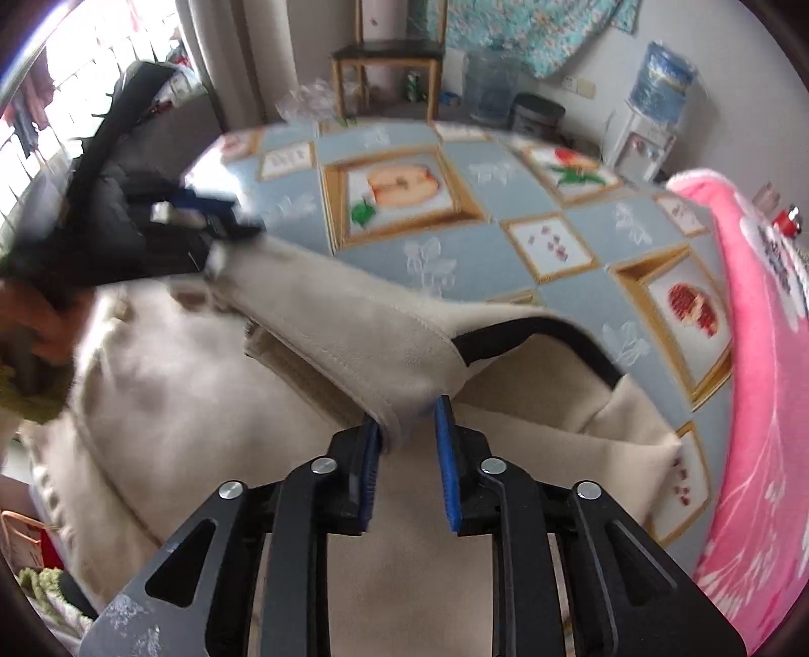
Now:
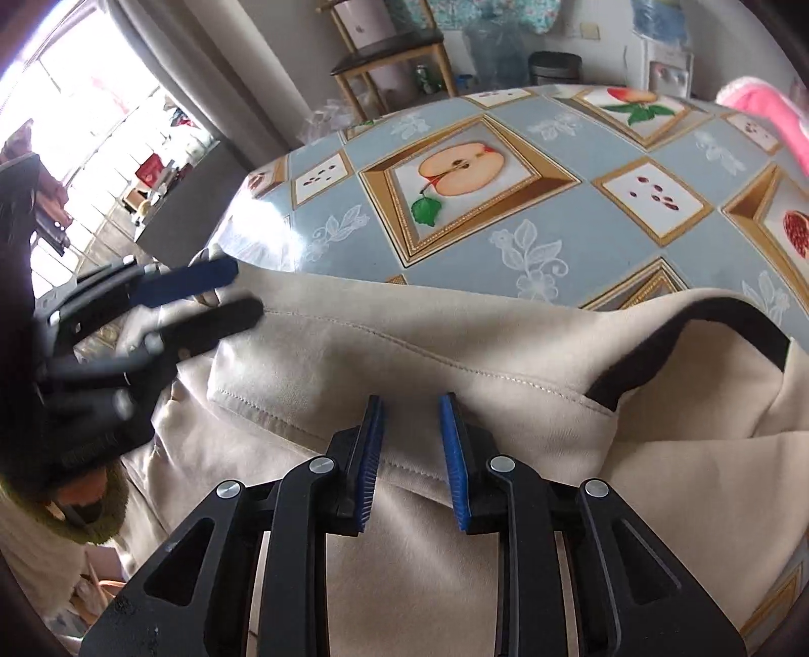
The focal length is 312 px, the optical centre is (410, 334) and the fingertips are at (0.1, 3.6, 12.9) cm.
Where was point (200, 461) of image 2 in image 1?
[135, 373]
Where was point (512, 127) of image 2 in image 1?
[456, 163]
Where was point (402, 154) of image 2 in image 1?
[359, 161]
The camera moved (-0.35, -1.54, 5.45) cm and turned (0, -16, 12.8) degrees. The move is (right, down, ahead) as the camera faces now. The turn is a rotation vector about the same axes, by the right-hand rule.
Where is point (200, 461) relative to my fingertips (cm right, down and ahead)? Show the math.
Same point in image 1: (135, 373)
Lens distortion: too large to triangulate
Depth by eye ≈ 16.2 cm
Right of the camera ≈ -14.1 cm
Down from the camera ≈ 8.5 cm
Offset = (right, down, depth) − fingertips = (-14.1, 8.5, 16.2) − (0.1, 3.6, 12.9) = (-14.2, 4.9, 3.3) cm
Between the fingers? no
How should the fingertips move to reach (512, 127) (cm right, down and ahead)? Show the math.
Same point in image 1: (456, 163)
Lens distortion: too large to triangulate
Depth by eye ≈ 21.9 cm
Right of the camera ≈ 9.0 cm
Down from the camera ≈ -18.2 cm
Offset = (right, down, depth) − fingertips = (9.0, -18.2, 21.9) − (0.1, 3.6, 12.9) = (8.9, -21.8, 9.0) cm
Between the fingers? no
